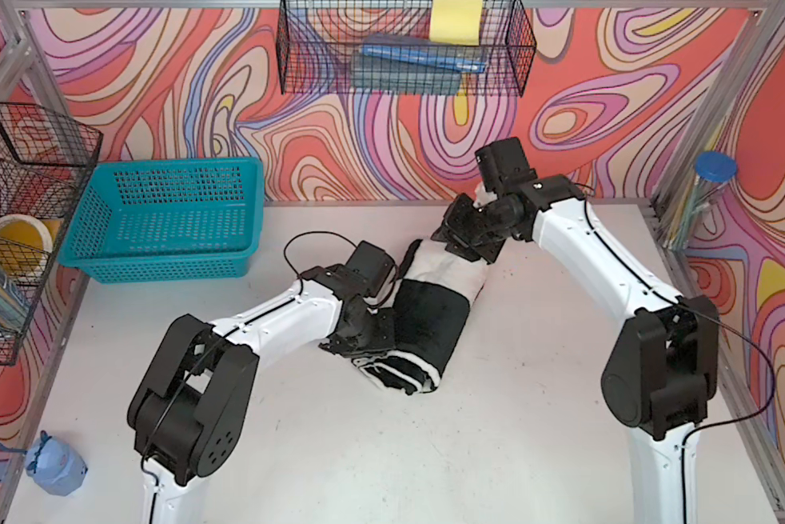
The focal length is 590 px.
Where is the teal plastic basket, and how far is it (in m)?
(200, 226), 1.194 m
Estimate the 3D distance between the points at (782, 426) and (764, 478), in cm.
9.7
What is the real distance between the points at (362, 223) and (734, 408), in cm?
74.2
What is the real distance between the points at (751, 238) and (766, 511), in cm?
43.2
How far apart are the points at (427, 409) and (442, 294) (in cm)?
18.8
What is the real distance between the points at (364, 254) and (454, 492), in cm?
37.8
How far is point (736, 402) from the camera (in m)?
0.968
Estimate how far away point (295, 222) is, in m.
1.236
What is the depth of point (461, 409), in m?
0.941
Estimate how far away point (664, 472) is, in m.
0.603
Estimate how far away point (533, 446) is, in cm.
90.3
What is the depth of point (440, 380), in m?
0.913
